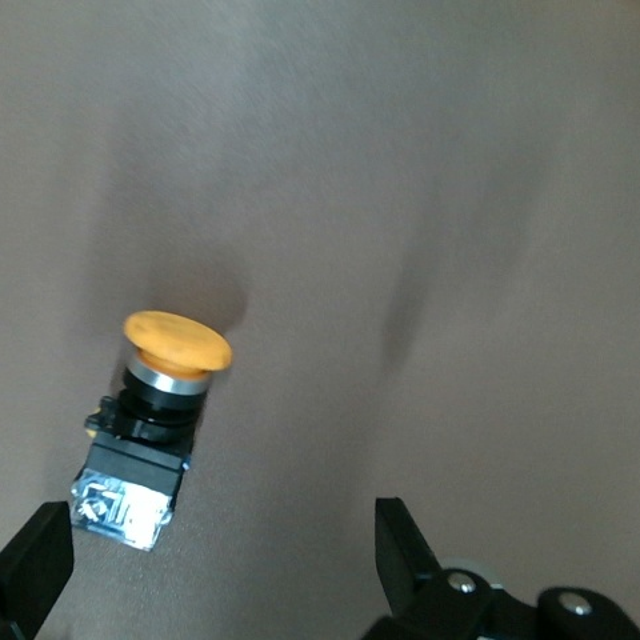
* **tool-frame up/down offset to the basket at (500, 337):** Can't see any basket
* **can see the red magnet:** NO
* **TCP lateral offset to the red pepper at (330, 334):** Not in this picture
* **pixel of the yellow-capped button:** (155, 415)
